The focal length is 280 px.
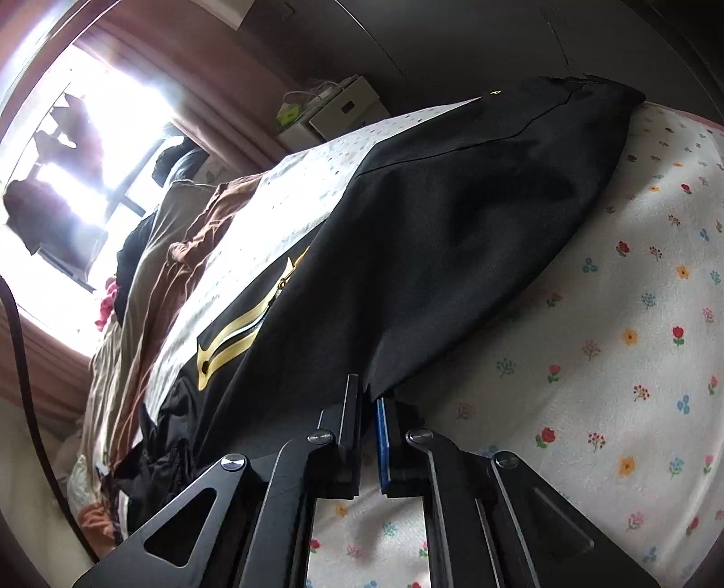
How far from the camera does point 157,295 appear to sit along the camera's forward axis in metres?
0.578

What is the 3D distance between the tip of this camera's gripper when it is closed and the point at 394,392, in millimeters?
18

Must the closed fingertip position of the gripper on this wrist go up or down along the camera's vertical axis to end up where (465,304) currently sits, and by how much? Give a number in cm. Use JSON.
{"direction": "up", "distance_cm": 3.9}

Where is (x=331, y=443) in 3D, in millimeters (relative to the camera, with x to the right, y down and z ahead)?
(-10, 39, 76)

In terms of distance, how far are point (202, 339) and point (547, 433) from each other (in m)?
0.318

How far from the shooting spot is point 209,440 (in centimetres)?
18.2

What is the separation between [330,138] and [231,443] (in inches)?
44.31

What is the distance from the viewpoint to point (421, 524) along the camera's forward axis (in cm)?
8.0

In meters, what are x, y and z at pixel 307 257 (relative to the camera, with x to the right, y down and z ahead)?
(-0.034, -0.031, 0.156)

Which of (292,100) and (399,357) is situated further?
(292,100)

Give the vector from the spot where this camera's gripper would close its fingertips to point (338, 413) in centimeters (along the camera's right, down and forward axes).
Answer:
(-1.1, 0.1, -3.3)

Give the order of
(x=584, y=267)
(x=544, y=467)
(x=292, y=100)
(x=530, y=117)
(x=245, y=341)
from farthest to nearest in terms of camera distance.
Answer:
(x=292, y=100)
(x=245, y=341)
(x=530, y=117)
(x=584, y=267)
(x=544, y=467)

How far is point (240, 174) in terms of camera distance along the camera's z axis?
1108 mm

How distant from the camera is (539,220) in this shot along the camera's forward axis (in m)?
0.099

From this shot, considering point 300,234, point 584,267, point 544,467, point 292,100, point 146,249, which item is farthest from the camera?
point 292,100

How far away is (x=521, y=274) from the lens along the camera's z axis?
95mm

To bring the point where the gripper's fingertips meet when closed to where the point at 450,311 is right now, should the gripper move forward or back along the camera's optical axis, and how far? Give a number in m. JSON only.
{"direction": "back", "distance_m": 0.021}

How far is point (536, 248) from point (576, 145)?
0.251 ft

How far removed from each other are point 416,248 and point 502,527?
0.117m

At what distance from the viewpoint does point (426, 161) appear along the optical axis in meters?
0.138

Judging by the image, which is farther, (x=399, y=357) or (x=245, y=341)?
(x=245, y=341)

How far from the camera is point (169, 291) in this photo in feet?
1.861

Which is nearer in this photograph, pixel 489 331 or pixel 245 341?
pixel 489 331

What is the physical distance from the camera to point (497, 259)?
0.103 m

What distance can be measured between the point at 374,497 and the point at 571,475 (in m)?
0.078

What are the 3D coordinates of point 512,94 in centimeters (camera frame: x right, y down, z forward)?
(11.9, -17.7, 15.2)

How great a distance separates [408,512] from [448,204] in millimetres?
135
